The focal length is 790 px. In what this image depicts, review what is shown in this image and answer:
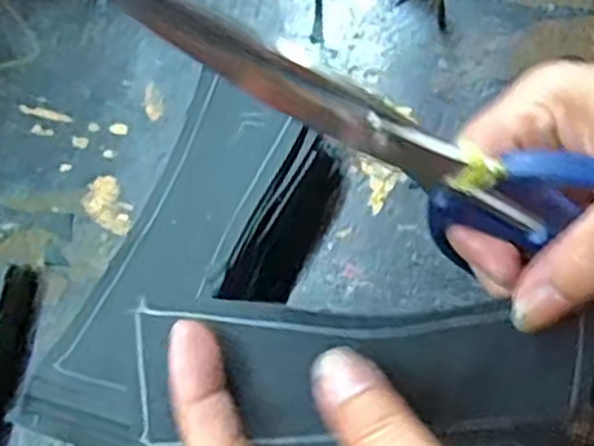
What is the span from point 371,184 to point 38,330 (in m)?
0.161

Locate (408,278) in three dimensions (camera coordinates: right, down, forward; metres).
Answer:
(0.050, 0.025, 0.350)

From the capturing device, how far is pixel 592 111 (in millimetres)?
243

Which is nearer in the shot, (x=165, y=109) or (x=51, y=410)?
(x=51, y=410)

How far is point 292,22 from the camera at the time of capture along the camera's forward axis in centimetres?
40.0

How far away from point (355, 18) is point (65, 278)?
18.4cm

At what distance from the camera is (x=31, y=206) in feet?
1.310

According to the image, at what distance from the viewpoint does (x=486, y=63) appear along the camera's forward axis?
37.2 cm

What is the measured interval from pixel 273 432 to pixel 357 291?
0.110 metres

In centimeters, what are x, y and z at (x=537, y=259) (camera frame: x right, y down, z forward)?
(7.8, 1.2, 24.6)

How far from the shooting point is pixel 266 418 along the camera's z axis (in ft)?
0.831

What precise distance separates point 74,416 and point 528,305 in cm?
19.0

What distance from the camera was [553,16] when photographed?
37.3cm

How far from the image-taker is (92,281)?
14.98 inches

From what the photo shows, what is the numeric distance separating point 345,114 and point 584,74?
8.9cm

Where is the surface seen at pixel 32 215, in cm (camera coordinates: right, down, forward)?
(-12.0, -0.3, 39.8)

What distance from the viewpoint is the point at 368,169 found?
369mm

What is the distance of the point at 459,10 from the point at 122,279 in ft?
0.659

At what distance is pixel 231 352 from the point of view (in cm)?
25.8
